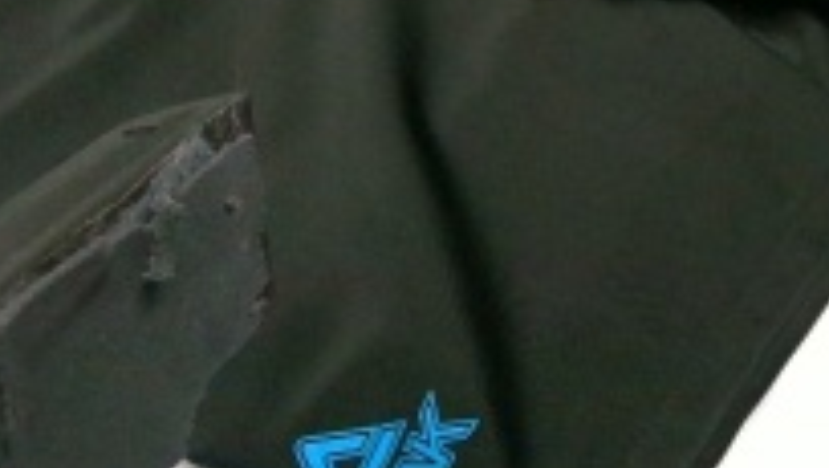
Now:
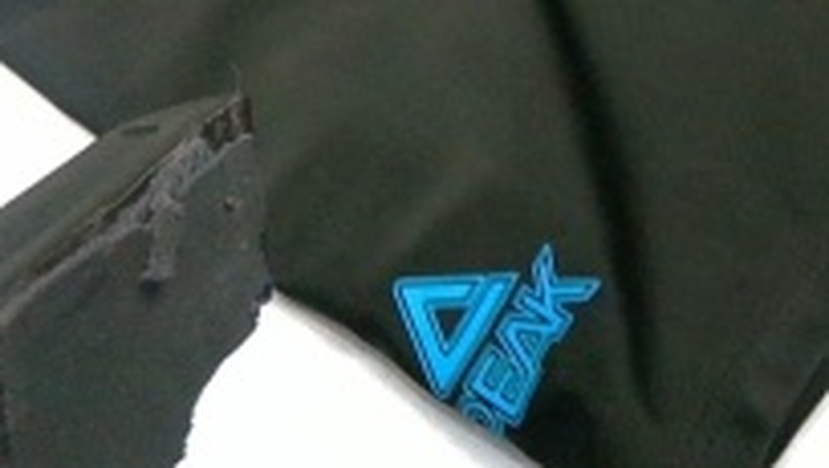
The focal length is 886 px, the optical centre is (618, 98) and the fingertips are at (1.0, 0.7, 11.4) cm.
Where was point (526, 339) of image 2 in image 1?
out of view
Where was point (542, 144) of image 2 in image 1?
[425, 297]
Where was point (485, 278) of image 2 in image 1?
[377, 428]
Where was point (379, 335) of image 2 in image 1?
out of view
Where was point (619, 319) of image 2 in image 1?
[498, 452]
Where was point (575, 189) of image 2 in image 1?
[455, 336]
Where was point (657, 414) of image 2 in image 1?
out of view
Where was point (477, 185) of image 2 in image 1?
[366, 341]
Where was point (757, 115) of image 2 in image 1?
[621, 248]
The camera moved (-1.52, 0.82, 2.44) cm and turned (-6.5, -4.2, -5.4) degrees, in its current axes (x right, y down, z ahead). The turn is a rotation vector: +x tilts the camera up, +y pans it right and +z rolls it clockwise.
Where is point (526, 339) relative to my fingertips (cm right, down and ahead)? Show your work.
In image 1: out of view, so can't triangulate
Estimated depth ≈ 14.1 cm
Right of the camera = (x − centre x) × depth ÷ focal length = (526 − 618) × 14.1 ÷ 886 = -1.5 cm
Down from the camera = (y − centre y) × depth ÷ focal length = (339 − 98) × 14.1 ÷ 886 = 3.8 cm
Offset = (right, down, depth) − fingertips = (-1.5, 3.8, 14.1) − (1.0, 0.7, 11.4) = (-2.5, 3.1, 2.7) cm
Is that point where the fingertips would close? no
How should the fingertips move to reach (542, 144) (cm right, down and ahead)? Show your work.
In image 1: (425, 297)
Lens distortion: small
With the camera's turn undone = (425, 297) rotated by (6.5, 4.2, 5.4) degrees = (482, 176)
Shift in x = 482 − 542 = -60 px
Pixels from centre = 482 − 618 = -136 px
Depth = (focal length × move right − pixels from centre × move ahead) ÷ shift = (886 × (-1.52) − (-136) × 2.44) ÷ (-60) = (-1346.72 − (-331.84)) ÷ (-60) = -1014.88 ÷ (-60) = 16.9 cm
Right of the camera = (x − centre x) × depth ÷ focal length = (542 − 618) × 16.9 ÷ 886 = -1.4 cm
Down from the camera = (y − centre y) × depth ÷ focal length = (144 − 98) × 16.9 ÷ 886 = 0.9 cm
Offset = (right, down, depth) − fingertips = (-1.4, 0.9, 16.9) − (1.0, 0.7, 11.4) = (-2.4, 0.2, 5.5) cm
Is that point where the fingertips would close? no
